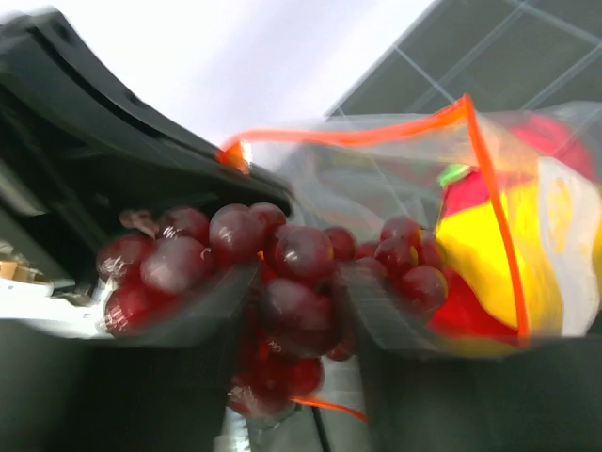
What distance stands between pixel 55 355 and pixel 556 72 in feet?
1.349

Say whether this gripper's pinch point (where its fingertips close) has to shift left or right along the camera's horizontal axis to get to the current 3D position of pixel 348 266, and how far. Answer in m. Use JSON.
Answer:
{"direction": "right", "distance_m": 0.020}

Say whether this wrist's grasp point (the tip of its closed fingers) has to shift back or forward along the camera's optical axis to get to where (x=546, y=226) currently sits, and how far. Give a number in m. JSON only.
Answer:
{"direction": "forward", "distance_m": 0.040}

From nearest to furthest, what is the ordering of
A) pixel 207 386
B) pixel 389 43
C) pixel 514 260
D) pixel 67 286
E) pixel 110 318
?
pixel 207 386 < pixel 110 318 < pixel 67 286 < pixel 514 260 < pixel 389 43

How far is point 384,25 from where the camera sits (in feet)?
1.657

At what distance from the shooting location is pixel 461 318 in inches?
8.19

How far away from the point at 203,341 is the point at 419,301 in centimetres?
8.3

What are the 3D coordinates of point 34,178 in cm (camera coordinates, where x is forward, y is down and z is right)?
(12.3, -1.6, -9.0)

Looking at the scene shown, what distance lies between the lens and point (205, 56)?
1.676ft

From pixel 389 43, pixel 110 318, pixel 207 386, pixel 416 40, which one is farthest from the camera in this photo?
pixel 389 43

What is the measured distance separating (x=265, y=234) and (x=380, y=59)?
448 mm

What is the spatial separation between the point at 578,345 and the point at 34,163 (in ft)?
0.484

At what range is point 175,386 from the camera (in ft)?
0.223

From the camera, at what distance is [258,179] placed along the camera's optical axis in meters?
0.170

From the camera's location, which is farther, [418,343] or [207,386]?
[207,386]

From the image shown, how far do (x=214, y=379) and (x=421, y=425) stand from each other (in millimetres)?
56

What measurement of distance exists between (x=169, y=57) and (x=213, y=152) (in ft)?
1.367

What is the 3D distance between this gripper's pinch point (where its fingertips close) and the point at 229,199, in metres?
0.044

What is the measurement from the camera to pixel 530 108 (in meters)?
0.331

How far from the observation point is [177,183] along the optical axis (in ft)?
0.493

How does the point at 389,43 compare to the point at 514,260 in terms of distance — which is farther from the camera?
the point at 389,43

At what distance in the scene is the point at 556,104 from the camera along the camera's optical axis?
0.316m

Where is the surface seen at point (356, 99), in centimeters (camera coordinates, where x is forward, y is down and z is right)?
(50.9, -17.5, 7.5)

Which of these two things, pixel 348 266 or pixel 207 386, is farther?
pixel 348 266

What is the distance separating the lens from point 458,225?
21.7cm

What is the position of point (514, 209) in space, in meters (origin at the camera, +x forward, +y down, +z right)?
(0.196, -0.009, 0.114)

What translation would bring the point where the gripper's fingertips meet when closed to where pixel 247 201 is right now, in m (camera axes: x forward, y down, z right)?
(0.018, -0.029, -0.022)
